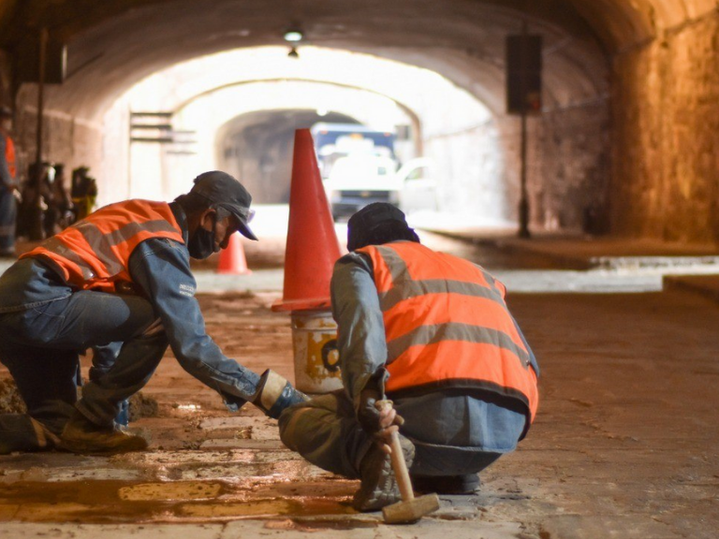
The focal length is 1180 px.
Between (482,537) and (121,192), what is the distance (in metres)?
27.9

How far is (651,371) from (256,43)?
20544mm

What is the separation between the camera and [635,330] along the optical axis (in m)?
8.30

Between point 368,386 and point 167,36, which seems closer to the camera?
point 368,386

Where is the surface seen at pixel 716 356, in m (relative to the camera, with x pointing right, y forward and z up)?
(2.15, 7.08, -0.53)

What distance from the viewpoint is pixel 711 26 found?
14.7m

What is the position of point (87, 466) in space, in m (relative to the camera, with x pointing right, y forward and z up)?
(-0.96, 4.18, -0.70)

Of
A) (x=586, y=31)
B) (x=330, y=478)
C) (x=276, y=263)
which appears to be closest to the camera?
(x=330, y=478)

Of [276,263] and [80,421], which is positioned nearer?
[80,421]

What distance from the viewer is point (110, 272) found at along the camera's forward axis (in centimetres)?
420

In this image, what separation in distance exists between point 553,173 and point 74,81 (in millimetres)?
9330

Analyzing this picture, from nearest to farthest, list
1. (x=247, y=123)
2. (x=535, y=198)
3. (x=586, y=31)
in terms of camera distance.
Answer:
(x=586, y=31)
(x=535, y=198)
(x=247, y=123)

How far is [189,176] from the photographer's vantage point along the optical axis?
129 ft

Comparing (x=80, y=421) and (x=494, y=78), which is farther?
(x=494, y=78)

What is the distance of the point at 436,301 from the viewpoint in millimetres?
3541

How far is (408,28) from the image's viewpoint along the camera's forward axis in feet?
74.9

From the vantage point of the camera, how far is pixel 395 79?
3399 cm

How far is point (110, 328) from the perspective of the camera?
13.8ft

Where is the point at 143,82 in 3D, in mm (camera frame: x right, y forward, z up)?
(-5864, 32115, 5076)

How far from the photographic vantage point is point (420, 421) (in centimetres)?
349

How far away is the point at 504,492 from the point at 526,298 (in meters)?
6.63

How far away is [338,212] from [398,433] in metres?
27.7

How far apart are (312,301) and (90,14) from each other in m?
14.6
